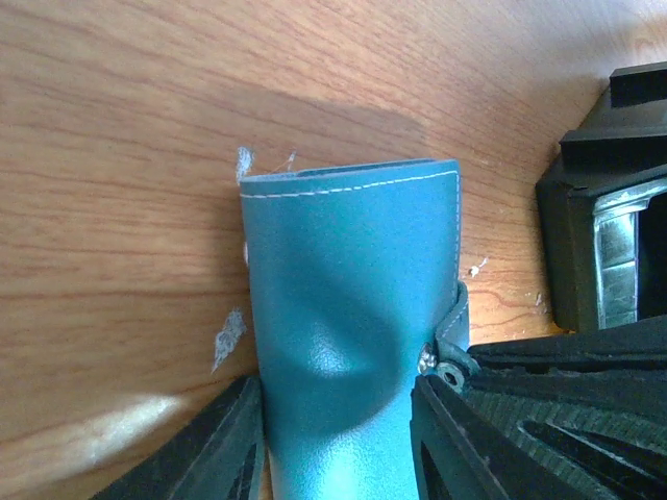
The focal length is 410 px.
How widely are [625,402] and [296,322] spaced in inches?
2.77

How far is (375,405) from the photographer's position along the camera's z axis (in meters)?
0.09

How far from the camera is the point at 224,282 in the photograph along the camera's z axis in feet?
0.29

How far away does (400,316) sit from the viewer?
9.4cm

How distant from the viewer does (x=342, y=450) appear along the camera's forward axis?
0.302 feet

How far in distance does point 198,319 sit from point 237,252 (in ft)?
0.05

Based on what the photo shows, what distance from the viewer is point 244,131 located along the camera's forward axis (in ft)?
0.29

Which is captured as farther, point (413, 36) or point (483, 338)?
point (483, 338)

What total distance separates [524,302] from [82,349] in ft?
0.67

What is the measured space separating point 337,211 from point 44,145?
50 mm

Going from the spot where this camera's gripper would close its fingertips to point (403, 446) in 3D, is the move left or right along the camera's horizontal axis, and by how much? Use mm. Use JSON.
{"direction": "right", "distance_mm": 17}

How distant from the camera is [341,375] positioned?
88 millimetres

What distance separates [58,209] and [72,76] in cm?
2.2

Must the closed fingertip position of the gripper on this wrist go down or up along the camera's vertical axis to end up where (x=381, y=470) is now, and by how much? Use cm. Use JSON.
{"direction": "down", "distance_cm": 1.8}

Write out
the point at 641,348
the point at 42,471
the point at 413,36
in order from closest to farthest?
the point at 42,471, the point at 641,348, the point at 413,36

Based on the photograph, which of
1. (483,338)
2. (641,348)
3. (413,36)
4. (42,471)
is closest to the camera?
(42,471)

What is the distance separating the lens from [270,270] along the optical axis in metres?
0.08

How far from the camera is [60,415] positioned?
7.0cm

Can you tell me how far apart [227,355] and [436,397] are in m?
0.05

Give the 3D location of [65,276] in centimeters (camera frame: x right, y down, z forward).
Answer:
(-4.5, 0.4, 6.8)

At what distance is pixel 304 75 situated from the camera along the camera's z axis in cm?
9.7

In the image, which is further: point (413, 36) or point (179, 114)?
point (413, 36)

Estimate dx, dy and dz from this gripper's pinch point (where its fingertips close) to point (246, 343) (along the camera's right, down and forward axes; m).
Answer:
(-0.021, -0.013, 0.000)

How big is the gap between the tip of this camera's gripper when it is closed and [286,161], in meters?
0.06

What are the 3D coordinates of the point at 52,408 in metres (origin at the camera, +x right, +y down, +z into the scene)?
(-0.048, 0.027, 0.069)

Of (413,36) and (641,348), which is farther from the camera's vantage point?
(413,36)

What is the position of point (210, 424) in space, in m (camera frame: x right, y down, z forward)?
(-0.020, 0.029, 0.068)
